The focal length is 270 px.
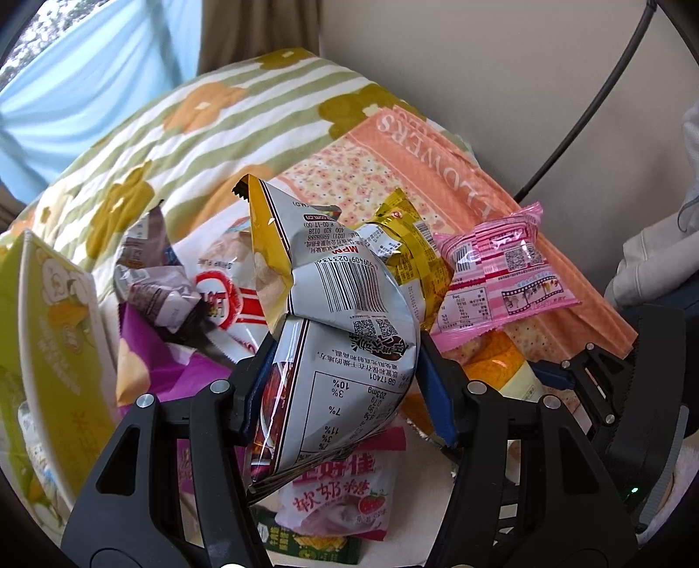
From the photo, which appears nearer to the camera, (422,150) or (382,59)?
(422,150)

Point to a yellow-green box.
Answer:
(48, 332)

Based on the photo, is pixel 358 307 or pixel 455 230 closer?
pixel 358 307

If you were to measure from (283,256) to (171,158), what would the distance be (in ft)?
2.149

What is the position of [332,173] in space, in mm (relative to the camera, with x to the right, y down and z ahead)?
(-18, -101, 269)

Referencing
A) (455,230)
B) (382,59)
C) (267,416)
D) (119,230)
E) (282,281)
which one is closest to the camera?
(267,416)

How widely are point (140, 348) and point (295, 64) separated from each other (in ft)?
3.188

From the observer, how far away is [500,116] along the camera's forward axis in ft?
1.739

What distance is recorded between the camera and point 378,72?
75.4 cm

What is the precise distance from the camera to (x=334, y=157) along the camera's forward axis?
28.4 cm

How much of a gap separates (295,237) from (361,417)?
0.066 meters

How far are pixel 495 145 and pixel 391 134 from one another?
1.613ft

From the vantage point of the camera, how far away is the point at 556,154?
347 mm

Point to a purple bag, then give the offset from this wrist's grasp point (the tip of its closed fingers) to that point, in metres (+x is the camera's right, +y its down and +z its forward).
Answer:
[175, 363], offset (-0.097, 0.018, -0.009)

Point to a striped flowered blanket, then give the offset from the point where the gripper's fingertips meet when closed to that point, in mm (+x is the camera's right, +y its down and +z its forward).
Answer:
(197, 131), offset (-405, -403, 434)

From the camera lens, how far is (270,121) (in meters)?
0.573

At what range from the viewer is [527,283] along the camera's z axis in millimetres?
147

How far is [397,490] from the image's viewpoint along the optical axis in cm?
14.0

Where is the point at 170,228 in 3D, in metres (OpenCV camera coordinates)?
(-0.326, -0.075, 0.408)

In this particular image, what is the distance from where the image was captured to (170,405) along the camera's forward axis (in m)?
0.064
